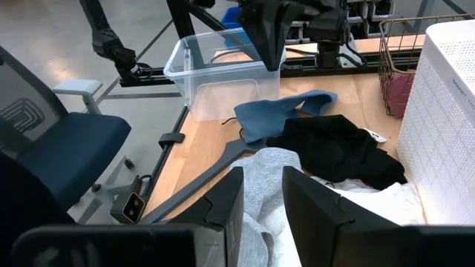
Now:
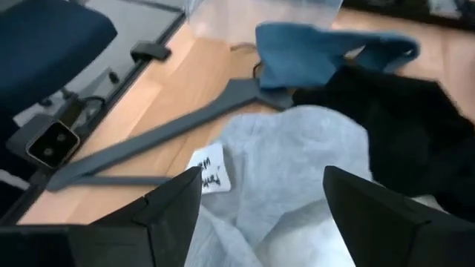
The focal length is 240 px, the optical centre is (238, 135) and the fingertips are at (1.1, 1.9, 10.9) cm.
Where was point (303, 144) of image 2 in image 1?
[265, 165]
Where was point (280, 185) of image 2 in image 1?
[259, 186]
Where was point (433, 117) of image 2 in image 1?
[345, 135]
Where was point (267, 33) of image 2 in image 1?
[241, 110]
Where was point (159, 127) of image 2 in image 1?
[191, 182]
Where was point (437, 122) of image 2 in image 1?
[348, 137]
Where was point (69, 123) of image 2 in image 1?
[138, 193]
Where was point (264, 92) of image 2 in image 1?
[249, 145]
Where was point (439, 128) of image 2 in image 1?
[350, 140]
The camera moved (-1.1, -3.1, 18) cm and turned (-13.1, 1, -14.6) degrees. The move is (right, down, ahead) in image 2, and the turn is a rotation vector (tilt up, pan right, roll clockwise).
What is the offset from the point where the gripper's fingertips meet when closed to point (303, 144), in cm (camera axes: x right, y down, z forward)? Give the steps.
In image 1: (265, 165)
Lens distortion: small
Corrected for the turn = (265, 165) rotated by (13.1, -1, 14.6) degrees = (259, 116)
Parallax in x = 259 − 303 = -44 px
Pixels from centre = 259 − 238 = 21 px
Depth = (focal length × move right − pixels from centre × move ahead) ÷ parallax = (240 × (-1.1) − 21 × 18) ÷ (-44) = (-264 − 378) ÷ (-44) = -642 ÷ (-44) = 14.6 cm
Right of the camera = (x − centre x) × depth ÷ focal length = (303 − 238) × 14.6 ÷ 240 = 4.0 cm
Down from the camera = (y − centre y) × depth ÷ focal length = (144 − 135) × 14.6 ÷ 240 = 0.5 cm
From the fingertips = (right, down, depth) − fingertips = (4.0, 0.5, 14.6) − (1.1, 1.9, 10.9) = (2.9, -1.4, 3.7) cm
Would closing now pinch that exact spot? no
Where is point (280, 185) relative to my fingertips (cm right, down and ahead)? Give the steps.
In image 1: (259, 186)
Lens distortion: small
Corrected for the turn = (259, 186) rotated by (13.1, -1, 14.6) degrees = (248, 134)
Parallax in y = 134 − 185 = -51 px
Pixels from centre = 134 − 135 = -1 px
Depth = (focal length × move down − pixels from centre × move ahead) ÷ parallax = (240 × (-3.1) − (-1) × 18) ÷ (-51) = (-744 − (-18)) ÷ (-51) = -726 ÷ (-51) = 14.2 cm
Right of the camera = (x − centre x) × depth ÷ focal length = (280 − 238) × 14.2 ÷ 240 = 2.5 cm
Down from the camera = (y − centre y) × depth ÷ focal length = (185 − 135) × 14.2 ÷ 240 = 3.0 cm
From the fingertips = (right, down, depth) − fingertips = (2.5, 3.0, 14.2) − (1.1, 1.9, 10.9) = (1.4, 1.1, 3.3) cm
Would closing now pinch that exact spot? no
